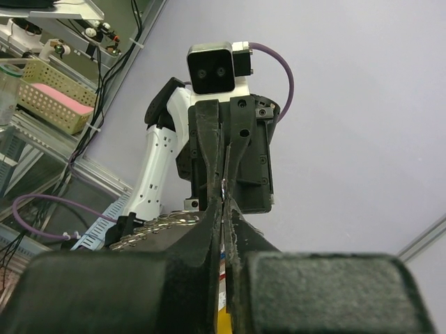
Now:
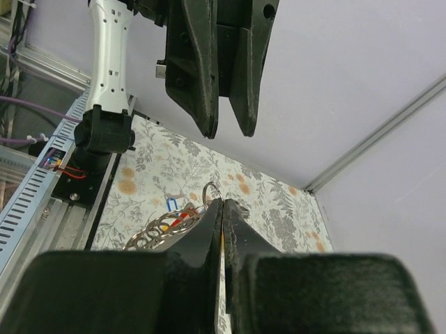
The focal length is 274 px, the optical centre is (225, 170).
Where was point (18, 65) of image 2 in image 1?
[72, 171]
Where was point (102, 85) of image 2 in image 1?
[141, 196]
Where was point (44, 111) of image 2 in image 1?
[83, 212]
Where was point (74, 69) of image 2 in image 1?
[116, 178]
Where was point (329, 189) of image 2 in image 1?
hidden
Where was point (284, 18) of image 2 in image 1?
[300, 151]
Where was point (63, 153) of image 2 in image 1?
[90, 250]
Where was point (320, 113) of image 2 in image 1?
[336, 235]
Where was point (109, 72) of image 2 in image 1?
[150, 185]
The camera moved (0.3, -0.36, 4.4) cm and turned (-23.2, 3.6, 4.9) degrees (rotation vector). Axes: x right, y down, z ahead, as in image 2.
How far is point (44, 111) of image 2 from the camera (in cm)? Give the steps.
In image 1: (83, 212)
Lens distortion: small
Corrected for the turn = (83, 212) rotated by (23.2, -3.6, -4.9) degrees = (58, 112)
Disparity in x = 58 - 44 = 14 px
Pixels from centre = 58 - 225 = -167 px
Depth = (focal length × move right - pixels from centre × move ahead) / disparity = (274 × 0.3 - (-167) × 4.4) / 14 = (82.2 - (-734.8)) / 14 = 817 / 14 = 58.4 cm
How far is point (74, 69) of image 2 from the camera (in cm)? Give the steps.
In image 1: (116, 178)
Lens distortion: small
Corrected for the turn = (116, 178) rotated by (23.2, -3.6, -4.9) degrees = (83, 72)
Disparity in x = 83 - 74 = 9 px, too small to triangulate
Depth by eye ≈ 70.8 cm
